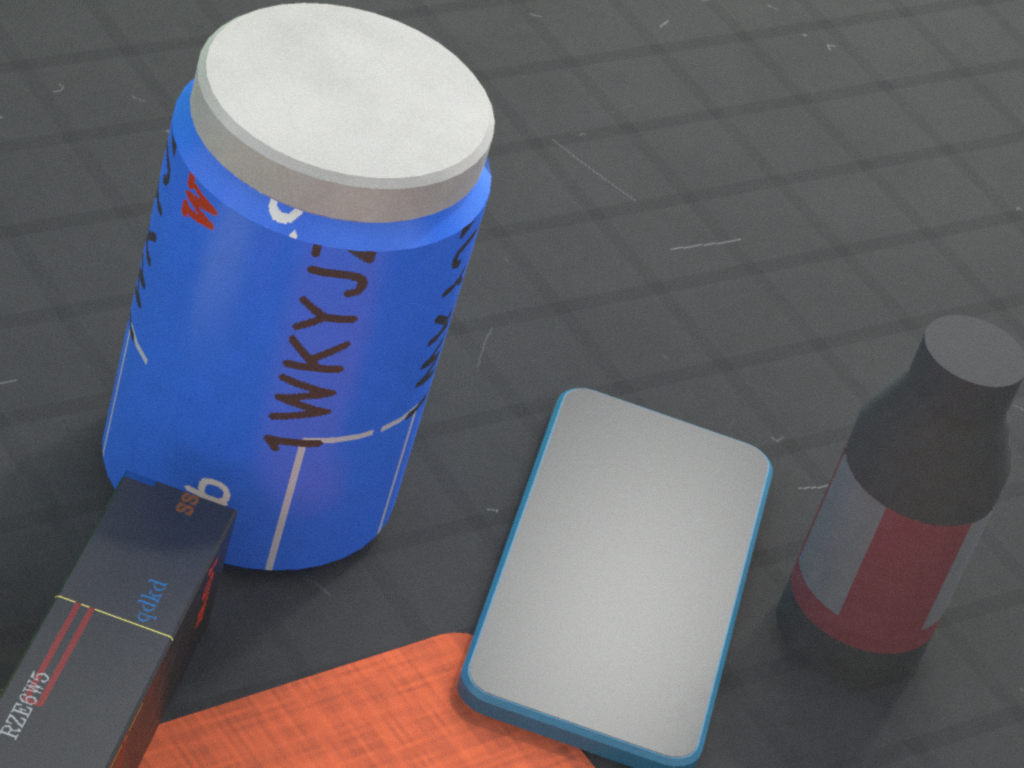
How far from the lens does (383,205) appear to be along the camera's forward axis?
2.583 feet

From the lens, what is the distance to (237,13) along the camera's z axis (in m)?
1.082

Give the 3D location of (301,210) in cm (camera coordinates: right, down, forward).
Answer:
(-5.5, -4.5, 78.9)

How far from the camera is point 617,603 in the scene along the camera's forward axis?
886 millimetres

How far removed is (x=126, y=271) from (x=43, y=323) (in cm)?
4.0

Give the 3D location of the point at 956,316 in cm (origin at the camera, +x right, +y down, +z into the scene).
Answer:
(12.5, -1.9, 85.4)

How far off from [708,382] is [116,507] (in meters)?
0.249

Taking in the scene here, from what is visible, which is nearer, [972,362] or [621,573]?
[972,362]

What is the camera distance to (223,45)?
811 millimetres

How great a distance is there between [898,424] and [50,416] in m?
0.249

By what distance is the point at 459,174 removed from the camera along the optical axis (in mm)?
797

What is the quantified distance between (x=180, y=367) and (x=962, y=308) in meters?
0.335

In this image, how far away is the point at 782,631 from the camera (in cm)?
90.5

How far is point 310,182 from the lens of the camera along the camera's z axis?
78.1 centimetres

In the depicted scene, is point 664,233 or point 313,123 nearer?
point 313,123

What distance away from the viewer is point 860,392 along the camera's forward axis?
3.297 ft

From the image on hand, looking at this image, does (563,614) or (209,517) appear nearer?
(209,517)
